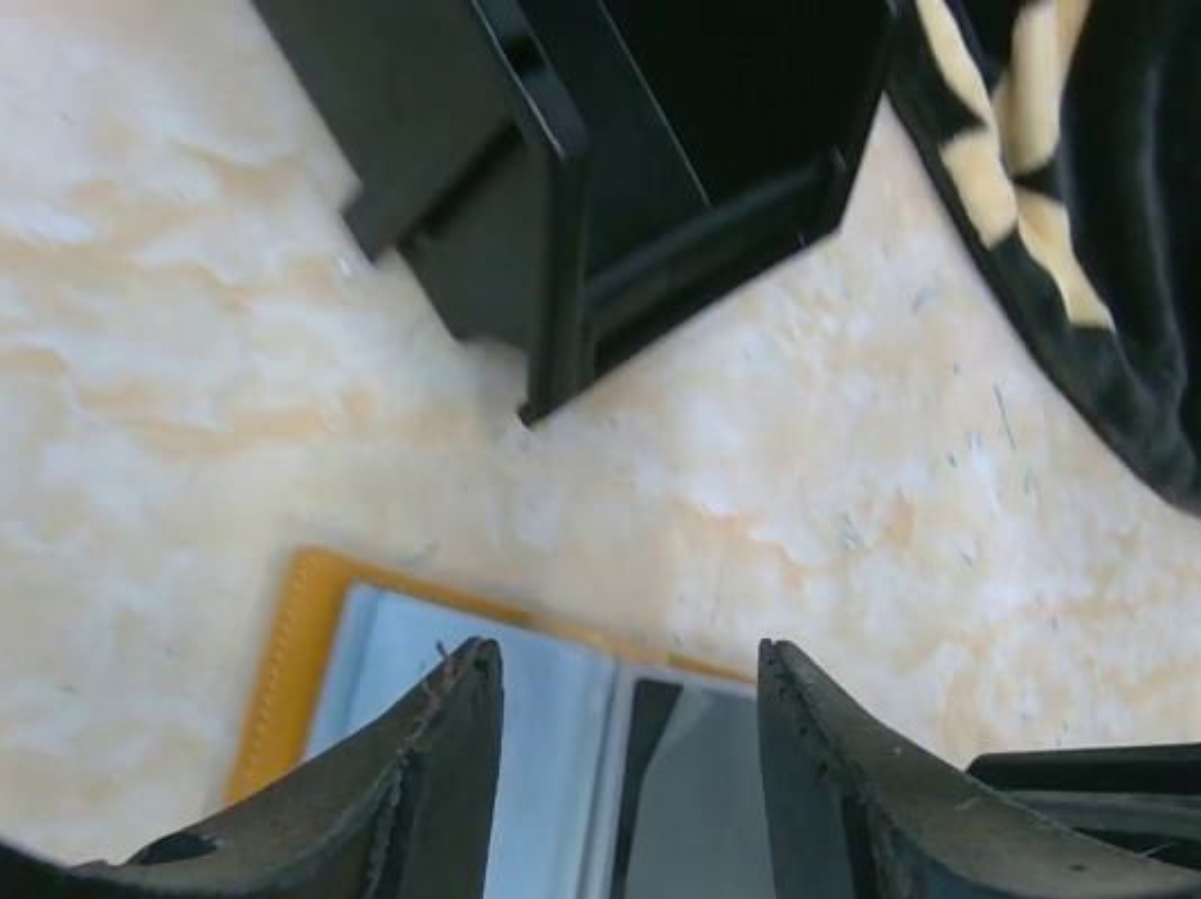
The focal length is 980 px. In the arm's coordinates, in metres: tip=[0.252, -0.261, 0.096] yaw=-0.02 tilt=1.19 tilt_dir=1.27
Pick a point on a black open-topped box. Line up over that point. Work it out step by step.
Black open-topped box: pixel (549, 180)
Where the gripper would land: (414, 698)
Offset right in the picture ~ -0.012 m (as if seen from straight overhead; perspective puts the point's pixel right of the landing spot)
Offset up in the picture ~ 0.084 m
Picture right, in the arm's axes = (cos(yaw), sin(yaw)) = (cos(-0.02), sin(-0.02)) = (1.000, -0.020)
Picture up, in the arm's axes = (-sin(yaw), cos(yaw)) = (0.020, 1.000)
Move = offset right * picture right + offset up * picture up = -0.012 * (1.000, -0.020) + 0.084 * (0.020, 1.000) = (-0.010, 0.084) m
Target = tip + move = (0.252, -0.261) + (-0.010, 0.084) = (0.242, -0.177) m
Distance to move = sqrt((-0.010)**2 + 0.084**2) = 0.085 m
Lined up to begin with (within 0.02 m)? 0.085 >= 0.02, so no
